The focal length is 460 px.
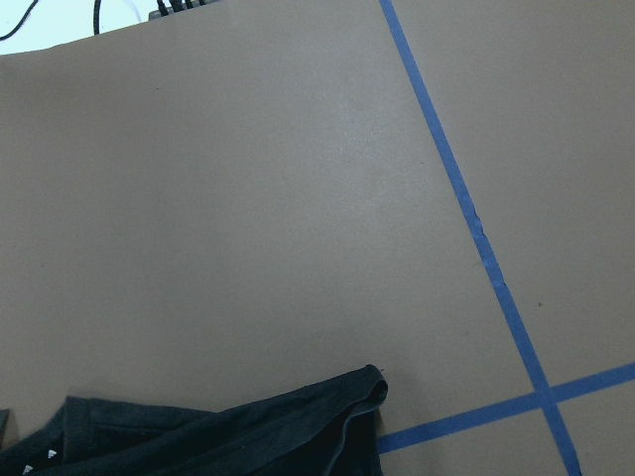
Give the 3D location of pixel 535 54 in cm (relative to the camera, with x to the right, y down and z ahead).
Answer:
(18.2, -15.4, 38.5)

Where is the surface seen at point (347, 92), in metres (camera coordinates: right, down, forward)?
(0.024, -0.121, 0.387)

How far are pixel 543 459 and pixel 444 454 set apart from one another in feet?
0.20

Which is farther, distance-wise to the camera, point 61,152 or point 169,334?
point 61,152

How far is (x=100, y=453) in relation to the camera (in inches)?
11.81

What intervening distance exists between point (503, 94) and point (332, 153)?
0.15m

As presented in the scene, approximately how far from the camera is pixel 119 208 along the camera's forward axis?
365mm

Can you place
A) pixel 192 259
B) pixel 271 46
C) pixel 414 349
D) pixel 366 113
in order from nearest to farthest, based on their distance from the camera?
pixel 414 349 < pixel 192 259 < pixel 366 113 < pixel 271 46

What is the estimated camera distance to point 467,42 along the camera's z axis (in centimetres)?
39.4

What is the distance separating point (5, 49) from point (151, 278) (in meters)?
0.43

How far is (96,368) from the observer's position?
0.33 metres

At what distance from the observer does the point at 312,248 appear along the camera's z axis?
34.3cm

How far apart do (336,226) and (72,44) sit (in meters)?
0.31

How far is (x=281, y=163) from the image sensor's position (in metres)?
0.37

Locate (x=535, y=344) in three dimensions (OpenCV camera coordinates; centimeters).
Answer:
(14.6, 7.3, 30.9)

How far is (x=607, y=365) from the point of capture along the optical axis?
0.30m

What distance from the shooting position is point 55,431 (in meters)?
0.31

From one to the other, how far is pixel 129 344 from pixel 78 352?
0.04 meters

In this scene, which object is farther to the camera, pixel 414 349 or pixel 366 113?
pixel 366 113

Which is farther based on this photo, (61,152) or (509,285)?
(61,152)

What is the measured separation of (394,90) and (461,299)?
0.595 ft

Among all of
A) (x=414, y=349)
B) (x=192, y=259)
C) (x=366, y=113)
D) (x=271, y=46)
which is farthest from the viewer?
(x=271, y=46)

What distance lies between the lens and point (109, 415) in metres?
0.31
